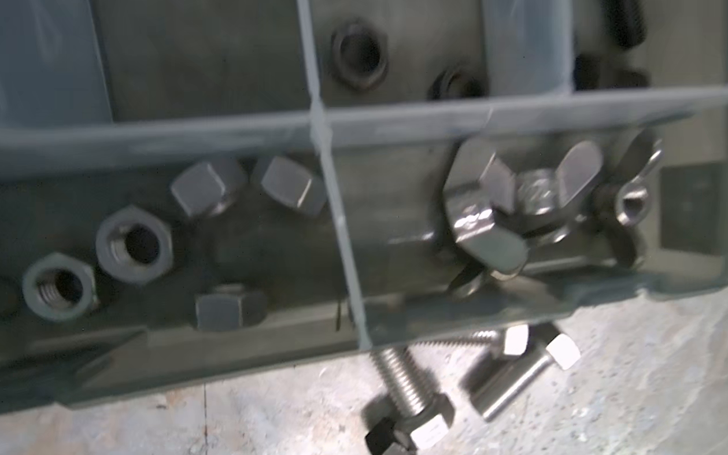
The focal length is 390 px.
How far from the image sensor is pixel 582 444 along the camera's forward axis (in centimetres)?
17.6

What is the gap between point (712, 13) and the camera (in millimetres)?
131

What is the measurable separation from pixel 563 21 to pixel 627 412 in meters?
0.178

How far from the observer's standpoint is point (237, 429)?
165mm

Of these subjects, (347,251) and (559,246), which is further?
(559,246)

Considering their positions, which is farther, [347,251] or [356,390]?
[356,390]

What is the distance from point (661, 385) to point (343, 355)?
17.7 centimetres

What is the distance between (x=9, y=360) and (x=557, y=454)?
0.230 m

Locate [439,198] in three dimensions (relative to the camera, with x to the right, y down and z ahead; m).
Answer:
(0.034, -0.011, 0.166)

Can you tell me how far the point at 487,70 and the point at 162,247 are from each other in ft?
0.462

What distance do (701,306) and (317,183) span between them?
0.203m

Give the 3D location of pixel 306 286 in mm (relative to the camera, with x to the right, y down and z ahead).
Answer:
(-22, 23, 163)

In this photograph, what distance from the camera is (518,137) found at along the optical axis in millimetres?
166

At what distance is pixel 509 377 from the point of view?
15.8 centimetres

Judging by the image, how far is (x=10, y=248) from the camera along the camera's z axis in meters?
0.156

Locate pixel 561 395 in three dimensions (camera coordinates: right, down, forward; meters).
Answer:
(0.098, 0.078, 0.175)

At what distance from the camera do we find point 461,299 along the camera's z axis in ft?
0.474

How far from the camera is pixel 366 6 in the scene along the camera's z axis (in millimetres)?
161

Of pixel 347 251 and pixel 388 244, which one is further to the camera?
pixel 388 244

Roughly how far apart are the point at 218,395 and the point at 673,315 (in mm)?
219

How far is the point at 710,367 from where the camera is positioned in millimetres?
180
